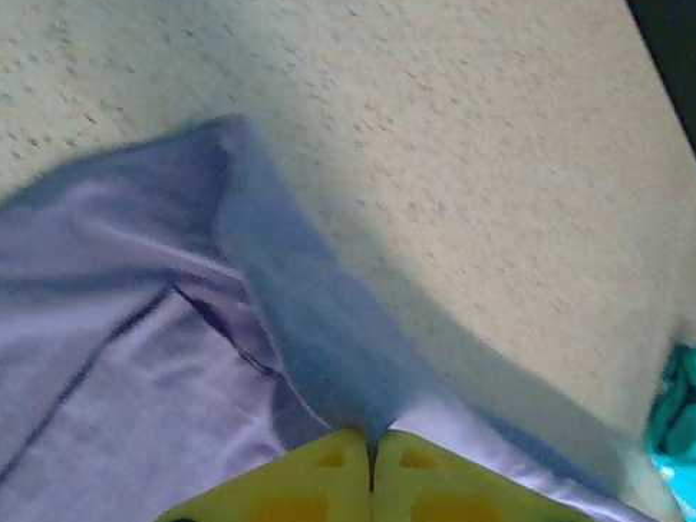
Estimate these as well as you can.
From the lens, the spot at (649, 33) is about 48.7 cm away.
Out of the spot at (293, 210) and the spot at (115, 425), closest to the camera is the spot at (115, 425).
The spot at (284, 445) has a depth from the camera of 27.6 cm.
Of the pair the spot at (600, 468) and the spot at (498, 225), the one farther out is the spot at (600, 468).
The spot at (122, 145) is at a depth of 22.2 cm.
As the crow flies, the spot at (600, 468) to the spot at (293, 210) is 45.1 cm.
